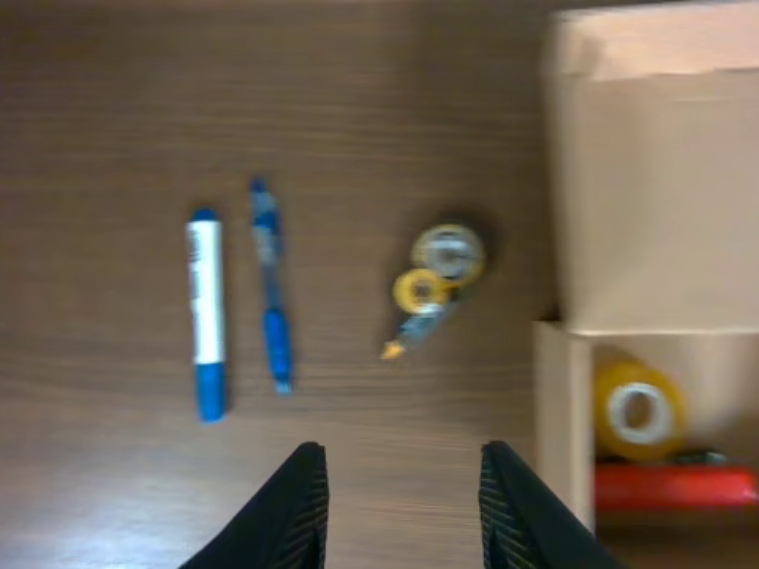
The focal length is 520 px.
Assuming grippers parked at each side edge of the image and the closer one picks things up, will the left gripper pick up the yellow tape roll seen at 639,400?
=> No.
After a left-right mirror of this image, would the yellow tape roll sit in the left or right half?
=> Left.
Which of the image's two halves, right or left, should you print if you want the part of the box seen at 734,103 in the print?
=> Right.
